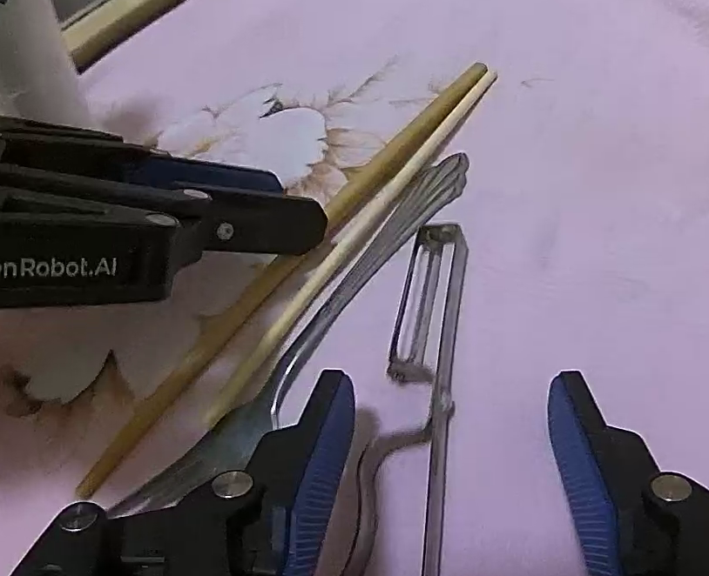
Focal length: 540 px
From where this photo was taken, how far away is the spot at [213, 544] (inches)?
Depth: 2.8 in.

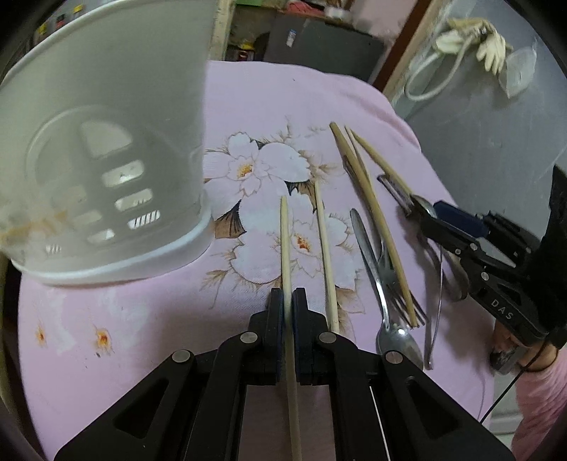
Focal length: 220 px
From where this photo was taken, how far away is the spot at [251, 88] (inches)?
Depth: 9.4 in.

